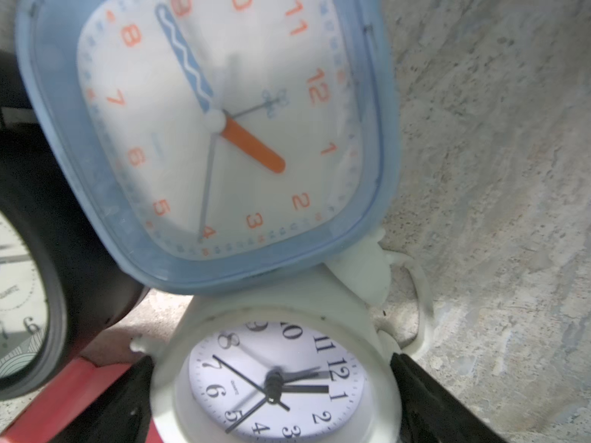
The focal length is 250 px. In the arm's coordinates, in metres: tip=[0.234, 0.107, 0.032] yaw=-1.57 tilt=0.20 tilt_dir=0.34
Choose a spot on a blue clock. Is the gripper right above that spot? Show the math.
Blue clock: at (216, 114)
Spot straight below the gripper: (269, 369)
Error right in the image ≈ -0.018 m
Error up in the image ≈ 0.084 m
Image right, in the arm's axes = (cos(yaw), sin(yaw)) = (cos(-1.57), sin(-1.57)) = (0.001, -1.000)
Image up, in the arm's axes = (-sin(yaw), cos(yaw)) = (1.000, 0.001)
Move = error right × image right + error up × image up = -0.018 × (0.001, -1.000) + 0.084 × (1.000, 0.001) = (0.084, 0.018) m
Goal = tip + move = (0.234, 0.107) + (0.084, 0.018) = (0.318, 0.125) m
Distance to move = √(0.084² + 0.018²) = 0.086 m
Lined up (within 0.02 m)? 0.086 ≥ 0.02, so no
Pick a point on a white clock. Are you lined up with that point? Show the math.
White clock: at (274, 377)
Spot straight below the gripper: (269, 369)
Error right in the image ≈ 0.002 m
Error up in the image ≈ 0.005 m (measured in the arm's xy plane; from this camera angle, the point appears below the landing spot)
Image right, in the arm's axes = (cos(yaw), sin(yaw)) = (cos(-1.57), sin(-1.57)) = (0.001, -1.000)
Image up, in the arm's axes = (-sin(yaw), cos(yaw)) = (1.000, 0.001)
Move = error right × image right + error up × image up = 0.002 × (0.001, -1.000) + 0.005 × (1.000, 0.001) = (0.005, -0.002) m
Goal = tip + move = (0.234, 0.107) + (0.005, -0.002) = (0.239, 0.105) m
Distance to move = √(0.005² + (-0.002)²) = 0.005 m
Lined up (within 0.02 m)? 0.005 < 0.02, so yes
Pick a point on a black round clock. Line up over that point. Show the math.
Black round clock: at (12, 284)
Spot straight below the gripper: (269, 369)
Error right in the image ≈ -0.082 m
Error up in the image ≈ 0.035 m
Image right, in the arm's axes = (cos(yaw), sin(yaw)) = (cos(-1.57), sin(-1.57)) = (0.001, -1.000)
Image up, in the arm's axes = (-sin(yaw), cos(yaw)) = (1.000, 0.001)
Move = error right × image right + error up × image up = -0.082 × (0.001, -1.000) + 0.035 × (1.000, 0.001) = (0.035, 0.082) m
Goal = tip + move = (0.234, 0.107) + (0.035, 0.082) = (0.269, 0.189) m
Distance to move = √(0.035² + 0.082²) = 0.089 m
Lined up to begin with (within 0.02 m)? 0.089 ≥ 0.02, so no
